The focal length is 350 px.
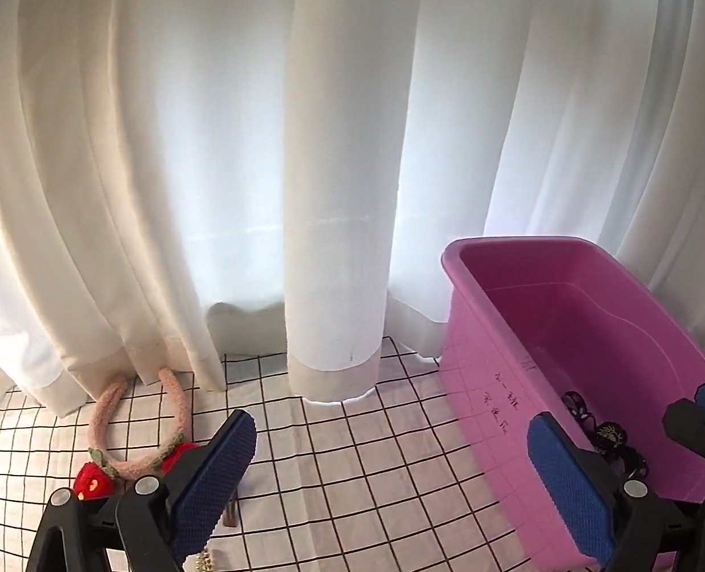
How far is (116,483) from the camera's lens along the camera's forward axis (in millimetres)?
286

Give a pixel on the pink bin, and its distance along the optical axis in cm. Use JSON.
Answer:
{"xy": [501, 392], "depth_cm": 27.7}

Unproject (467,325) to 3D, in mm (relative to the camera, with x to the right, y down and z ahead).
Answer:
(114, 39, 333)

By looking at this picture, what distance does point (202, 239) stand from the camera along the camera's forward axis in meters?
0.357

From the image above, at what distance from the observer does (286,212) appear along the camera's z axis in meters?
0.281

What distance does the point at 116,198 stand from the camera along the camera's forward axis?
266 mm

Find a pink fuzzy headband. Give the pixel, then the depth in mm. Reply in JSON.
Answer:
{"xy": [139, 426], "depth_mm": 362}

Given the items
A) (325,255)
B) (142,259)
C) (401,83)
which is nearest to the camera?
(401,83)

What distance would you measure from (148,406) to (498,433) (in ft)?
1.381

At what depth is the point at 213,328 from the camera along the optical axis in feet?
1.414

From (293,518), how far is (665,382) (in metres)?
0.452

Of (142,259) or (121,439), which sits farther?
(121,439)

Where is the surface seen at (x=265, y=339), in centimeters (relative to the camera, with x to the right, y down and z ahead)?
(-11.8, 6.9, 46.0)

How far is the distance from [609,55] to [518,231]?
0.886ft

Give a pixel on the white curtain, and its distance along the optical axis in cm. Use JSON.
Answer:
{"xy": [335, 163], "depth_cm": 24.1}

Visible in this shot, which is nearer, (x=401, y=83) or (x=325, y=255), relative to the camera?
(x=401, y=83)

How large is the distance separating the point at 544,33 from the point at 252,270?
420mm

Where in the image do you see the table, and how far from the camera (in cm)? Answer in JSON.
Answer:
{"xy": [370, 483], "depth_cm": 33.2}

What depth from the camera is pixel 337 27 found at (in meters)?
0.183

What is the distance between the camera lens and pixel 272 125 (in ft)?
0.961

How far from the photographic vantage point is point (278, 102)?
0.280 metres
